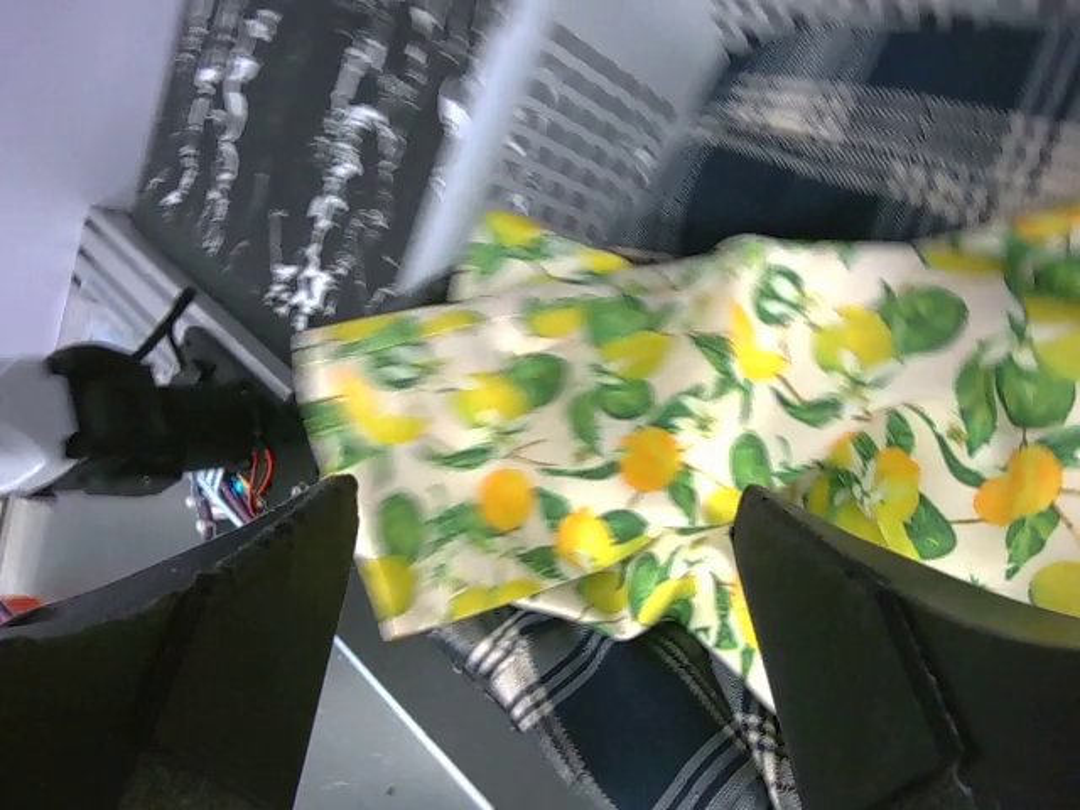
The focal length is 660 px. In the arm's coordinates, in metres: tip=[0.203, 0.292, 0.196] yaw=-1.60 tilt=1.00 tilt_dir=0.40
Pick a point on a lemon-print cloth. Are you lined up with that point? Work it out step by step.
Lemon-print cloth: at (675, 422)
Going straight down, the gripper lands at: (688, 468)
Gap right in the image: about -0.004 m
Gap up in the image: about 0.016 m
Image right, in the arm's axes = (cos(yaw), sin(yaw)) = (cos(-1.60), sin(-1.60)) = (-0.029, -1.000)
Image up, in the arm's axes = (-sin(yaw), cos(yaw)) = (1.000, -0.029)
Move = gap right * image right + gap up * image up = -0.004 * (-0.029, -1.000) + 0.016 * (1.000, -0.029) = (0.016, 0.004) m
New position = tip + move = (0.203, 0.292) + (0.016, 0.004) = (0.219, 0.296) m
Length of the move = sqrt(0.016^2 + 0.004^2) = 0.016 m
Lined up (within 0.02 m)? 0.016 < 0.02, so yes
